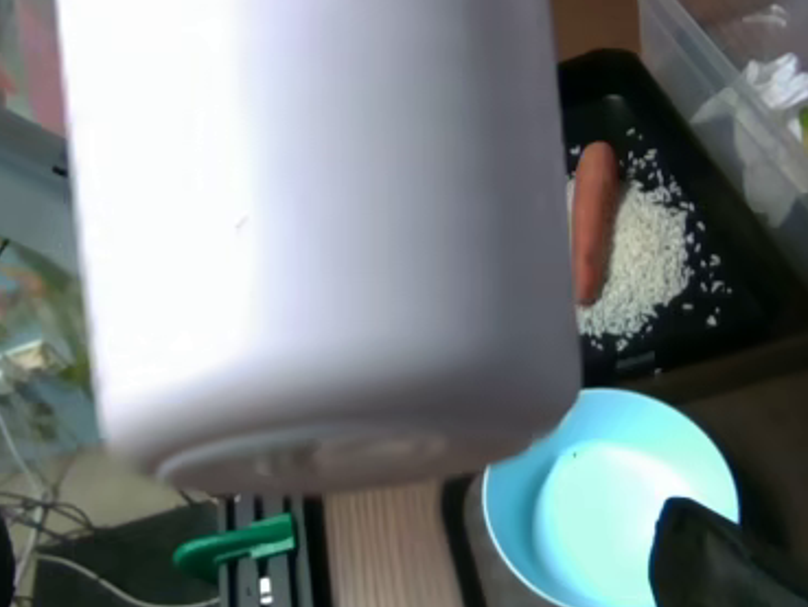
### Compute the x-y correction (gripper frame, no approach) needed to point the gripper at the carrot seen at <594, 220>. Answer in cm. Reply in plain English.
The sideways and vertical offset from the gripper's axis to the carrot seen at <594, 220> is 18.8 cm right and 7.9 cm down.

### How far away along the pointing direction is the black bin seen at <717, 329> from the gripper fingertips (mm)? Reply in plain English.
The remaining forward travel before the fingers are even with the black bin seen at <717, 329> is 316 mm.

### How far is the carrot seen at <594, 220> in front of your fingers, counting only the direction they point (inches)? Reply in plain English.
Moving straight along its axis, the tool tip reaches the level of the carrot seen at <594, 220> after 15.5 in.

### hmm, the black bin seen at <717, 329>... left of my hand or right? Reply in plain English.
Relative to the gripper, the black bin seen at <717, 329> is on the right.

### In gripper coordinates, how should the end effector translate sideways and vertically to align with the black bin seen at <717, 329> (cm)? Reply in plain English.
Aligning the claw with the black bin seen at <717, 329> in the gripper frame takes 24.3 cm right and 12.3 cm down.

